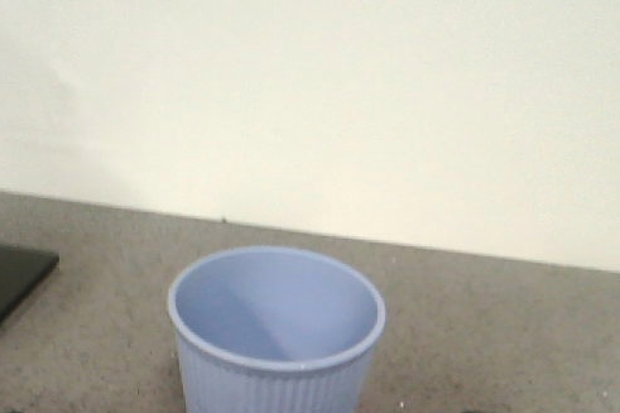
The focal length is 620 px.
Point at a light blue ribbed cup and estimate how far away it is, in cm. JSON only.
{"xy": [279, 325], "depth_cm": 27.7}
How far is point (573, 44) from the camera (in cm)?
40.3
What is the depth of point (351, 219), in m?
0.503
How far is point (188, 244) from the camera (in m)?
0.491
